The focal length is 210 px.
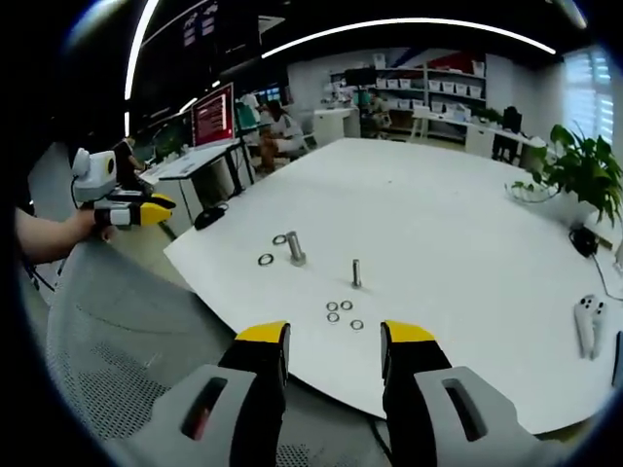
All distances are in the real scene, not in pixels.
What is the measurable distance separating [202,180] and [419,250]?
2438 mm

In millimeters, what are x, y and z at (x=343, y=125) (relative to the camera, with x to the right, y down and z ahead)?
(319, -2085, 3564)

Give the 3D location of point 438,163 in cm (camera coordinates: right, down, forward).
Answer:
(47.8, -29.8, 75.3)

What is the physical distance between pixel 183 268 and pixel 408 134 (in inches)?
208.83

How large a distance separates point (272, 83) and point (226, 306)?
5644 mm

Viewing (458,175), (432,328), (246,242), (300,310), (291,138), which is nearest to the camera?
(432,328)

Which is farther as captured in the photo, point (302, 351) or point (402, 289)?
point (402, 289)

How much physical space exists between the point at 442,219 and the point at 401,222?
0.363ft

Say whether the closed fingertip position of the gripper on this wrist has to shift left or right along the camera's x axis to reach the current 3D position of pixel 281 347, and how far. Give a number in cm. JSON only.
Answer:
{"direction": "left", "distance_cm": 3.1}

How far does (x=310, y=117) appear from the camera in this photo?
2952mm

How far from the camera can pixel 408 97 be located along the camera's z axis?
4067 millimetres

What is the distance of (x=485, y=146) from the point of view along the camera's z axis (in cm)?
195.4

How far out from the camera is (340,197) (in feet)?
1.945

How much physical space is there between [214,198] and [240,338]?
2555mm

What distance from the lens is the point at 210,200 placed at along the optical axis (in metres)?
2.205

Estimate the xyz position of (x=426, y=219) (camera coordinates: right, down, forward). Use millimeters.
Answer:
(243, -35, 457)

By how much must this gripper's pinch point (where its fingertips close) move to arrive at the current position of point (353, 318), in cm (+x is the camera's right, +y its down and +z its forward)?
(2.9, 7.1, 16.0)

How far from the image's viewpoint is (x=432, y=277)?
12.70 inches

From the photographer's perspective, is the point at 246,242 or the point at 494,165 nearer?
the point at 246,242

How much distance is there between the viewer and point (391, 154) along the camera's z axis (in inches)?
35.15

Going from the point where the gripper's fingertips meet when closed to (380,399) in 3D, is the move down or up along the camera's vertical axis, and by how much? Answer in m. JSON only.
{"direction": "down", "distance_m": 0.147}

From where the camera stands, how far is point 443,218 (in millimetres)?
453

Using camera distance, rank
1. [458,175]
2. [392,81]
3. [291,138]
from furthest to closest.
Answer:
[392,81]
[291,138]
[458,175]

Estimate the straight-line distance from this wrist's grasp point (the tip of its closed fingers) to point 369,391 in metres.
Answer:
0.161

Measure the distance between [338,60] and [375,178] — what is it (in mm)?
5537

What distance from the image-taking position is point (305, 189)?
66.4 cm
